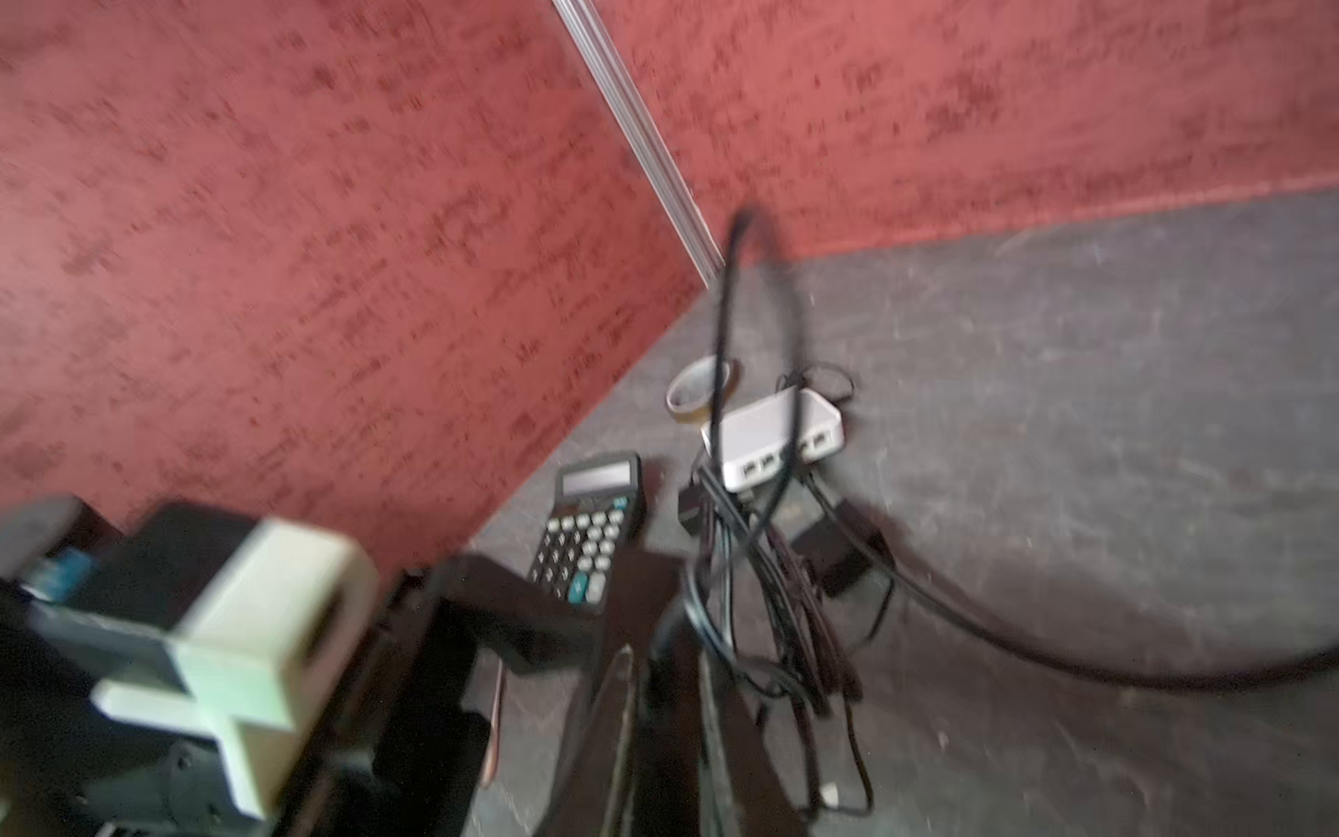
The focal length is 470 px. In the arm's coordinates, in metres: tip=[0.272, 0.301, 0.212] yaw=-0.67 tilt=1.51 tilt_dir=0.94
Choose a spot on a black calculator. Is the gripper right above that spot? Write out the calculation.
Black calculator: pixel (597, 513)
Where the gripper would land: (668, 686)
Gap right in the image ≈ -0.173 m
Gap up in the image ≈ 0.291 m
Image right, in the arm's axes = (cos(yaw), sin(yaw)) = (cos(-0.67), sin(-0.67)) = (0.784, -0.621)
Image up, in the arm's axes = (-sin(yaw), cos(yaw)) = (0.621, 0.784)
Move = gap right * image right + gap up * image up = -0.173 * (0.784, -0.621) + 0.291 * (0.621, 0.784) = (0.045, 0.336) m
Target = tip + move = (0.272, 0.301) + (0.045, 0.336) = (0.317, 0.637) m
Distance to move = sqrt(0.045^2 + 0.336^2) = 0.339 m
Lined up (within 0.02 m)? 0.339 >= 0.02, so no
